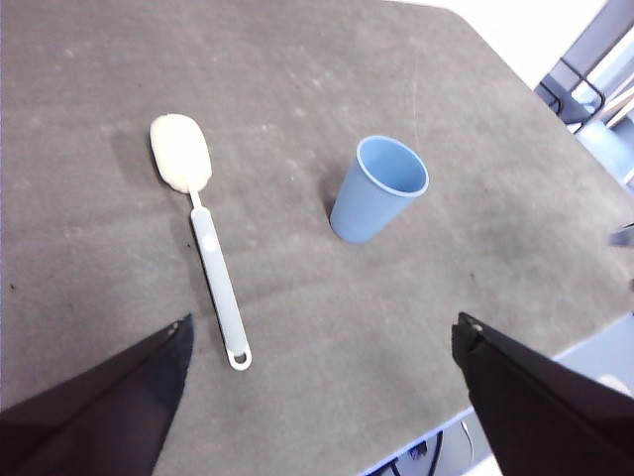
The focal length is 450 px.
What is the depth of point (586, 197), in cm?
80.5
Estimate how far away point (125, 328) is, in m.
0.377
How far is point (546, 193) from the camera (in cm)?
76.0
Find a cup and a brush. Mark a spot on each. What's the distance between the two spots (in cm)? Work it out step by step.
Cup: pixel (379, 187), depth ≈ 42.8 cm
Brush: pixel (204, 247), depth ≈ 43.0 cm
Offset in the image plane ≈ 17.7 cm
Depth offset = 43.0 - 42.8 = 0.2 cm
Total distance = √(offset in the image plane² + depth offset²) = √(17.7² + 0.2²) = 17.7 cm
